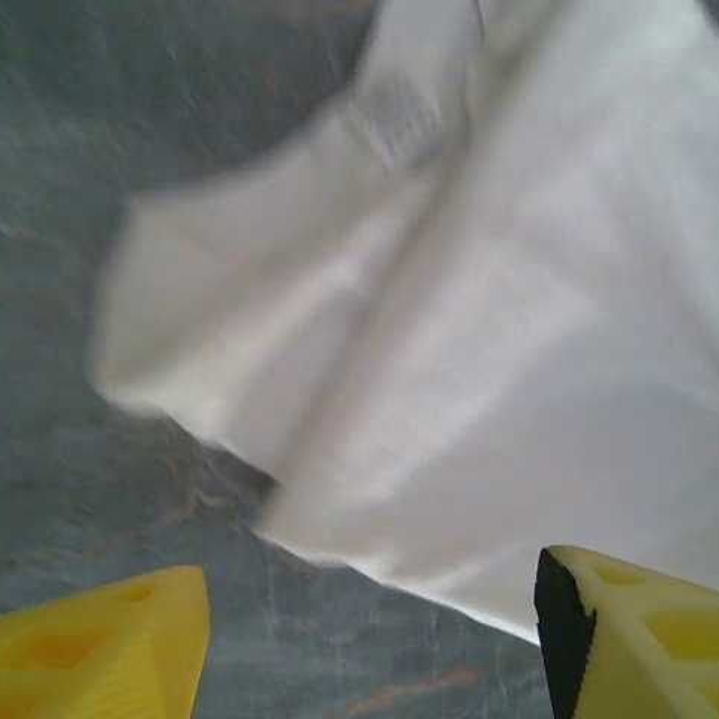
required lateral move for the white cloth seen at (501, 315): right
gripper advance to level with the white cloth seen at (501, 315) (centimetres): 13.8
